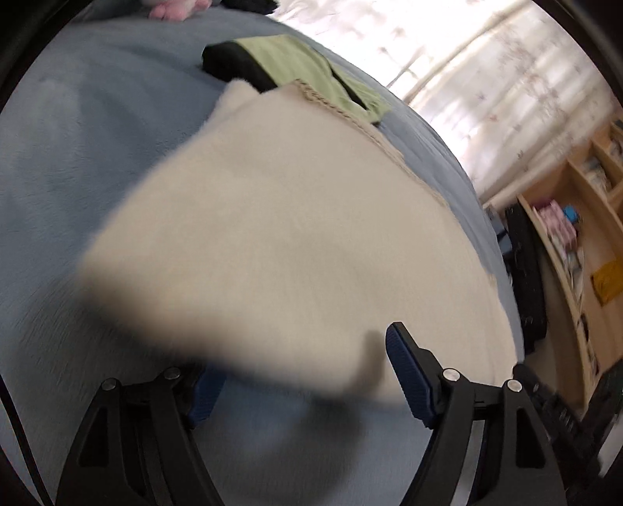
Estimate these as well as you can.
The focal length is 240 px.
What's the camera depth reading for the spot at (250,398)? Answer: Roughly 8.9 cm from the viewpoint.
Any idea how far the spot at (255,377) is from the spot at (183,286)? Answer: Approximately 4.7 cm.
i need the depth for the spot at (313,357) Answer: 9.8 cm.
